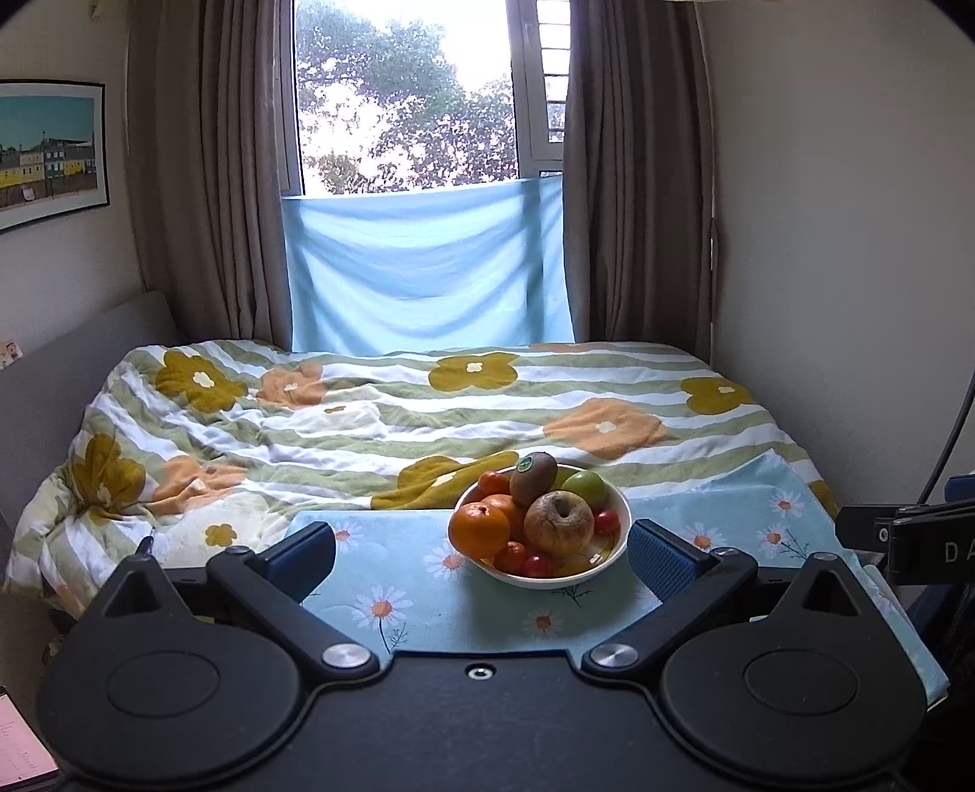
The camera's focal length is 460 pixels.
Q1. Is the kiwi's width under 2.3 inches?
A1. Yep.

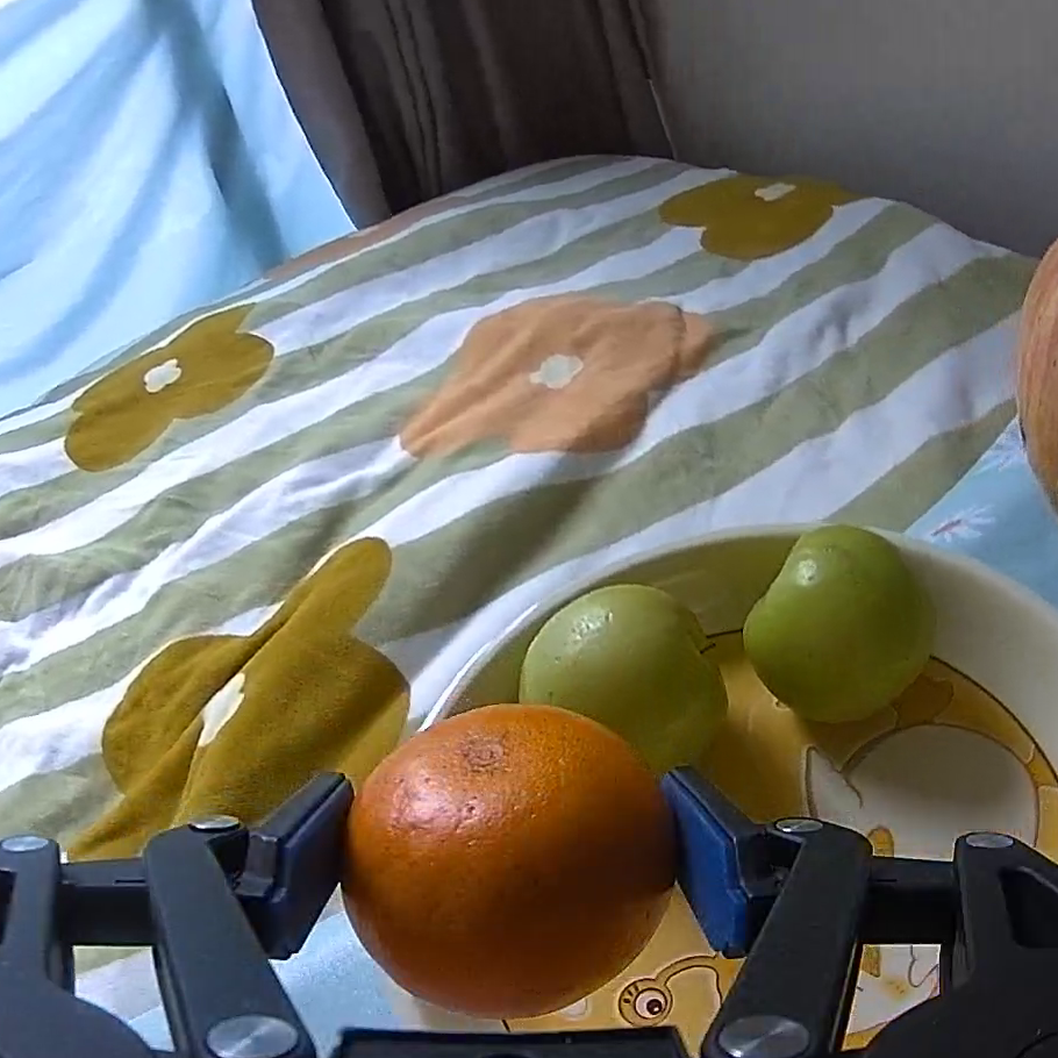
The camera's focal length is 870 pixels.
Q2. Is the orange's width under 3 inches?
A2. Yep.

